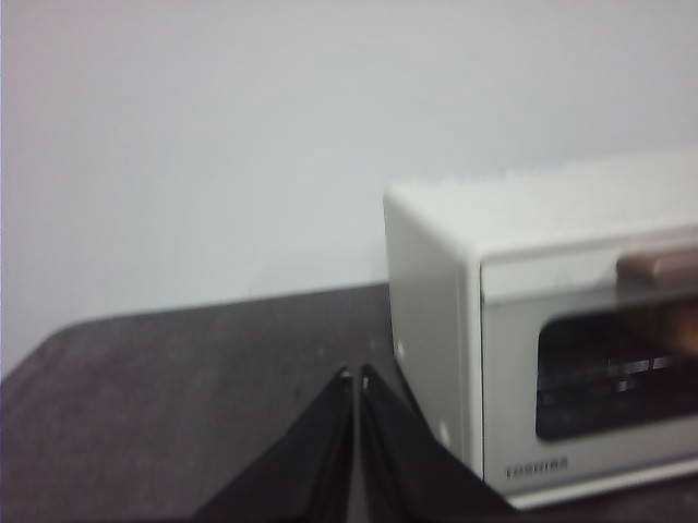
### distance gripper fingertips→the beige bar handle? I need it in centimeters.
Roughly 18.4 centimetres

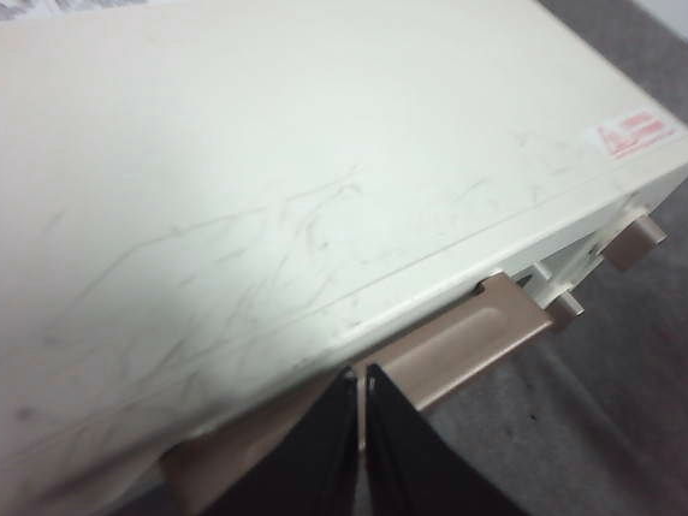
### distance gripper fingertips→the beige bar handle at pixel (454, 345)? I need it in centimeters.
Roughly 5.9 centimetres

